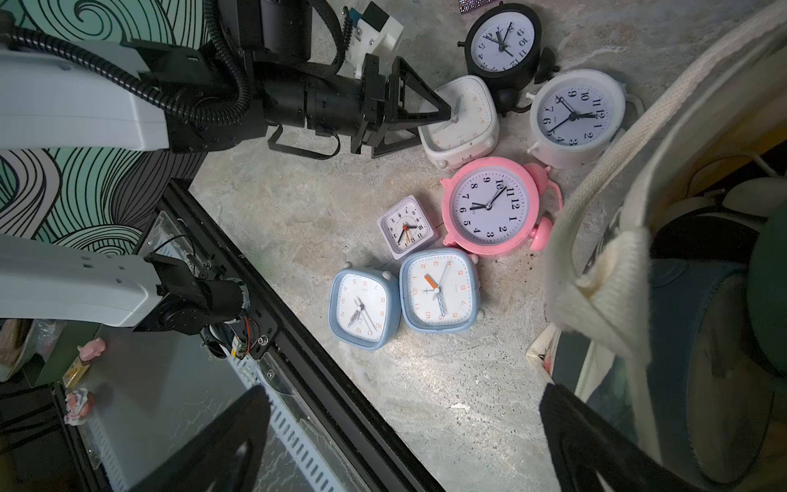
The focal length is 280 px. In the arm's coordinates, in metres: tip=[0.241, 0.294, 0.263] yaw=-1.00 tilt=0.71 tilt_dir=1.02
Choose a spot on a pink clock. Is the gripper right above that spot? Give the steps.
Pink clock: pixel (490, 199)
Where the gripper would land: (472, 326)
Offset right in the picture ≈ 0.025 m
Offset up in the picture ≈ 0.136 m
Picture right, in the arm's axes = (cos(yaw), sin(yaw)) = (cos(-1.00), sin(-1.00)) = (0.540, -0.841)
Picture up, in the arm's axes = (-sin(yaw), cos(yaw)) = (0.841, 0.540)
Move = offset right × picture right + offset up × picture up = 0.025 × (0.540, -0.841) + 0.136 × (0.841, 0.540) = (0.128, 0.052) m
New position = tip + move = (0.241, 0.294) + (0.128, 0.052) = (0.369, 0.346) m
Distance to move = √(0.128² + 0.052²) = 0.138 m
Lined up (within 0.02 m)? 0.138 ≥ 0.02, so no
